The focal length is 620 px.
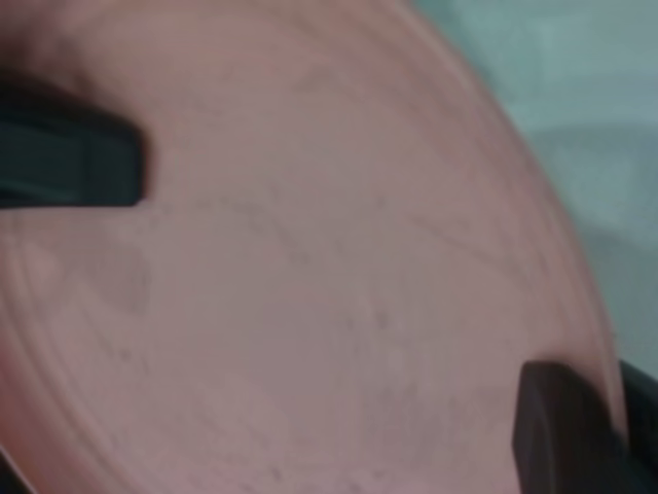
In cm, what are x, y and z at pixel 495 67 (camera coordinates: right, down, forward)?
(7.6, -8.2, 27.9)

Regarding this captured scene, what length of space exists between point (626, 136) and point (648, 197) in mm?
25

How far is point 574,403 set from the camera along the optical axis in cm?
10.6

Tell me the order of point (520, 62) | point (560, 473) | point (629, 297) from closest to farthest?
point (560, 473) < point (629, 297) < point (520, 62)

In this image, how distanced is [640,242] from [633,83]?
6.0cm

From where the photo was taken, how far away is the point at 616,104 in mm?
236

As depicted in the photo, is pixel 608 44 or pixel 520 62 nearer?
pixel 608 44

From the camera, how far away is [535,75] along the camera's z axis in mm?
264

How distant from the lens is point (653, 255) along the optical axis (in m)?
0.218

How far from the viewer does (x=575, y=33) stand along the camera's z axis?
0.253 m

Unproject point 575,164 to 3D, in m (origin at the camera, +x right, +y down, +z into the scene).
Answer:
(0.098, -0.034, 0.245)

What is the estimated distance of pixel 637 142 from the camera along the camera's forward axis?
0.749 feet

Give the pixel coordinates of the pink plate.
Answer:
[329, 269]

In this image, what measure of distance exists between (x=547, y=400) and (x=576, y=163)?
0.532 ft

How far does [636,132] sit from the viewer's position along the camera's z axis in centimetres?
22.9

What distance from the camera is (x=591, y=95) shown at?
0.244m

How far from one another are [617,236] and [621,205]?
0.011 m

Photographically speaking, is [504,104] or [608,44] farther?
[504,104]
